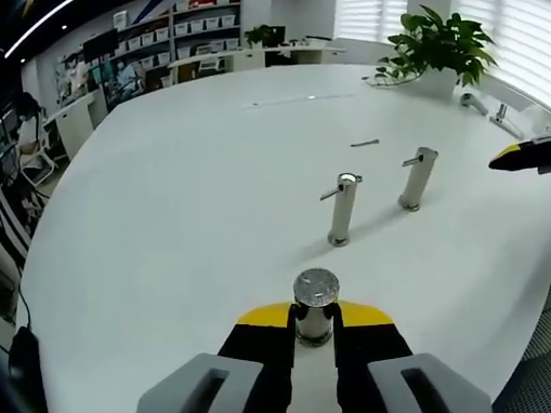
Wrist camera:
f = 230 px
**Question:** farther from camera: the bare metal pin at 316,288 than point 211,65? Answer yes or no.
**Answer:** no

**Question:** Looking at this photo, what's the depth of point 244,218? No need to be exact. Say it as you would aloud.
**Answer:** twenty-one centimetres

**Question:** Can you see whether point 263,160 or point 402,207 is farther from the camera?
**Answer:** point 263,160

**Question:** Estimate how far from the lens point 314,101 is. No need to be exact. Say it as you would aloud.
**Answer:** forty-eight centimetres

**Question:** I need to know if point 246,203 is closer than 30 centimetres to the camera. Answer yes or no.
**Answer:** yes

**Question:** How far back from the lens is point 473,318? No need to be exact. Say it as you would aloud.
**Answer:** eleven centimetres

